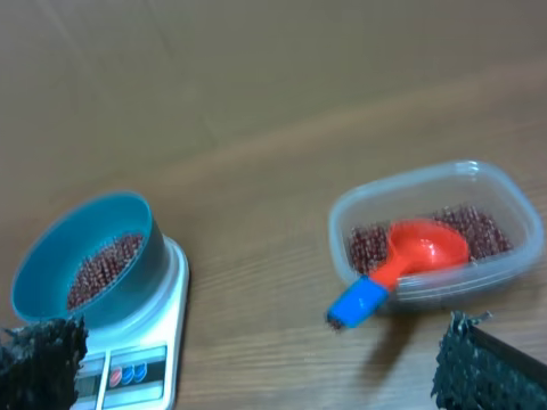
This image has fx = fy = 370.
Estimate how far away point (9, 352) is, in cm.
7.1
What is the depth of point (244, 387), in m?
0.338
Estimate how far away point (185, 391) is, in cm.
35.4
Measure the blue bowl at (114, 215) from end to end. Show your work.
Actual size: about 15.8 cm
Opposite edges: (17, 312), (158, 228)
Size in pixels = sqrt((158 - 17)^2 + (312 - 228)^2) = 164 px
